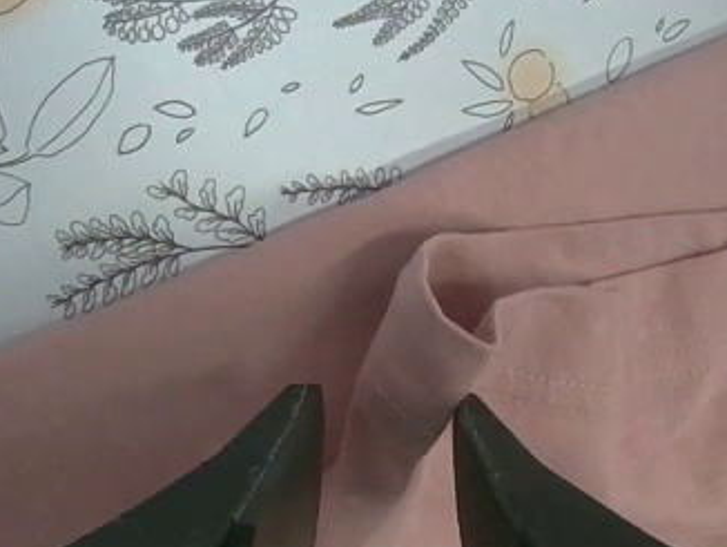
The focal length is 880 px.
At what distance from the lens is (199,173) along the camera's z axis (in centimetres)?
15.7

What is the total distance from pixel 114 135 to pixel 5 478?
0.206 ft

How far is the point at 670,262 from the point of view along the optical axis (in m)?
0.191

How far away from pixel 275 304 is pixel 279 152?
0.028 metres

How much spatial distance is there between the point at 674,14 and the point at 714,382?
8.1 centimetres

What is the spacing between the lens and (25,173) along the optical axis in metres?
0.147

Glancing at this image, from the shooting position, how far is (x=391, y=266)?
170 millimetres

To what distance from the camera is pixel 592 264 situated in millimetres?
183

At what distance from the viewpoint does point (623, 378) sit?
0.186m

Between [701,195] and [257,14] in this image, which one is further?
[701,195]

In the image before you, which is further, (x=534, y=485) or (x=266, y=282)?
(x=266, y=282)

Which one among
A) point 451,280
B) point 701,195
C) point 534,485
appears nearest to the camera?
point 534,485

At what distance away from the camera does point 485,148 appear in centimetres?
17.4

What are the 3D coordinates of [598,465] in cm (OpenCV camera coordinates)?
(5.1, 4.2, 18.7)

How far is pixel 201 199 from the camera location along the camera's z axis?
15.9 centimetres

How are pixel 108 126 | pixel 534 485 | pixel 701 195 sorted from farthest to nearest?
pixel 701 195
pixel 108 126
pixel 534 485

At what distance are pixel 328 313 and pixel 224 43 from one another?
0.053 meters

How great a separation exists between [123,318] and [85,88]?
0.040 meters

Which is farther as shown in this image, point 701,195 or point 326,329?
point 701,195

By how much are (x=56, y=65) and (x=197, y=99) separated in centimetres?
2.3

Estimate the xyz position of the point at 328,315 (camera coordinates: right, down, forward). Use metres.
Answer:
(-0.007, 0.008, 0.169)

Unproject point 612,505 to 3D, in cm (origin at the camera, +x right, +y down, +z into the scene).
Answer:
(5.5, 5.1, 19.0)

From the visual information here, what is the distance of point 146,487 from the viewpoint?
6.45 inches
